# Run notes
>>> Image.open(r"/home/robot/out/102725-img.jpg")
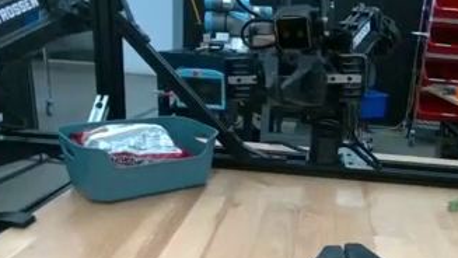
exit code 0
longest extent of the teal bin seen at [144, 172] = 194 mm
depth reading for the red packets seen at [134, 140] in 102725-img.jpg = 616 mm
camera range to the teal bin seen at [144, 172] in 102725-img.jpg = 600 mm
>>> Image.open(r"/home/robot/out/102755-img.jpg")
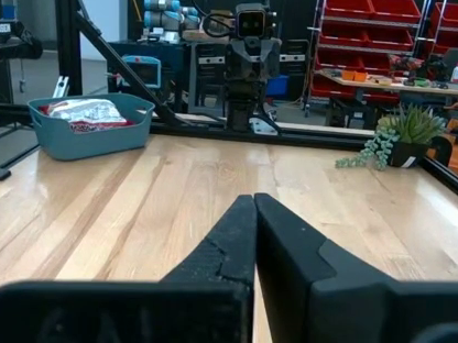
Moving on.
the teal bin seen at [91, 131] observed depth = 588 mm
